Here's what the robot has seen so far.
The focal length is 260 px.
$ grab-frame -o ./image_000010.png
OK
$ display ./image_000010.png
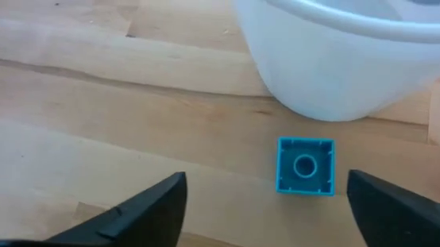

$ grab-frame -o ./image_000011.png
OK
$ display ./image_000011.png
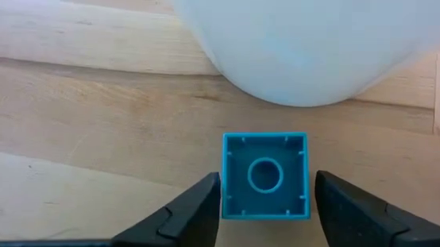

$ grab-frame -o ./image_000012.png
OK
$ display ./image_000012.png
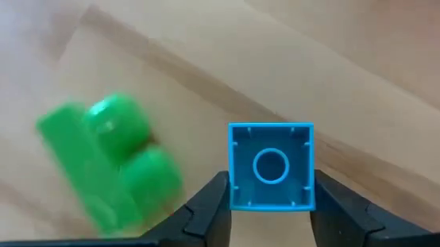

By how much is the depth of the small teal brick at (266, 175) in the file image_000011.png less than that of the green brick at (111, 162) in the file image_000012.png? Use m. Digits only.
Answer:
0.020
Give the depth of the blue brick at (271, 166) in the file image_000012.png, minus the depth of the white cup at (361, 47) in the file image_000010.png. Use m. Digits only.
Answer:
0.022
